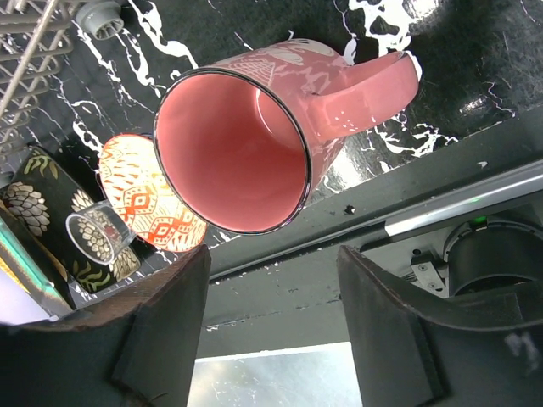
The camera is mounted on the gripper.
Starting at the handle in the picture, which horizontal direction leads away from the pink cup, right or left?
right
If a vertical crop line were drawn between the pink cup and the handle, which side, right or left, should you keep to retain the handle?
right
Which way, left or right, should you tell someone standing behind the camera and facing the same way to turn so the orange woven-look plate at pixel 142,198 is straight ahead?
left
